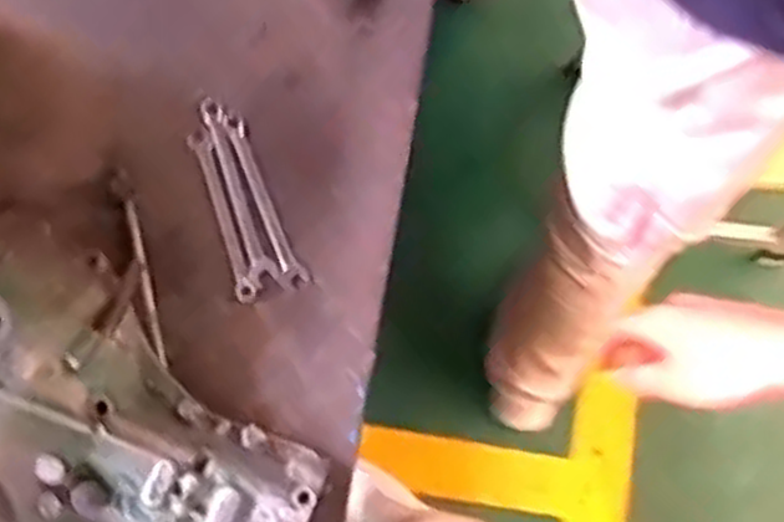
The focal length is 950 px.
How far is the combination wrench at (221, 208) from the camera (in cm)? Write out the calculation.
Edges: (198, 132), (252, 301)
Physical size across the line of sight ≈ 14.9 cm
Size in pixels = sqrt((252 - 198)^2 + (301 - 132)^2) = 177 px
Distance from the camera = focal length * physical size / size in pixels = 950 * 14.9 / 177 = 80.0 cm
